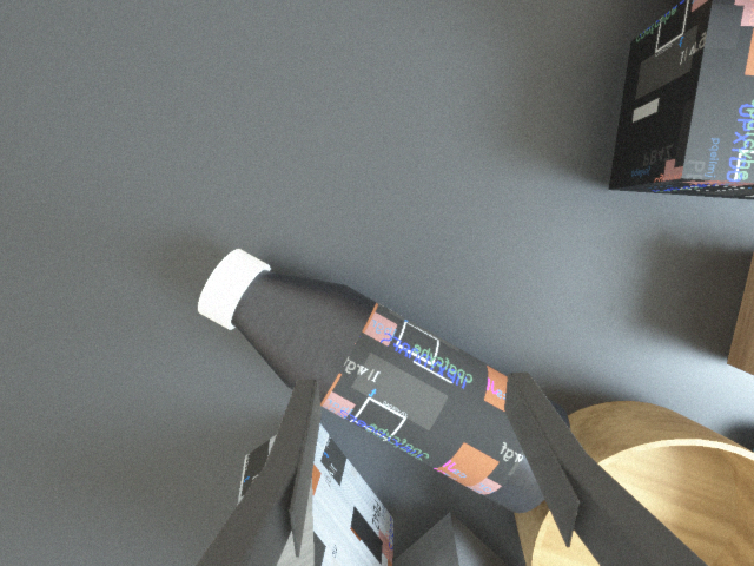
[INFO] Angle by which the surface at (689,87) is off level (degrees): 90
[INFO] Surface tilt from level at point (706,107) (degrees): 0
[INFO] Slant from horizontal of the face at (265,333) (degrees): 23
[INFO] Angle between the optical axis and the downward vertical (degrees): 9
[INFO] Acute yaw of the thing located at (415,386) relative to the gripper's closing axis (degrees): 31
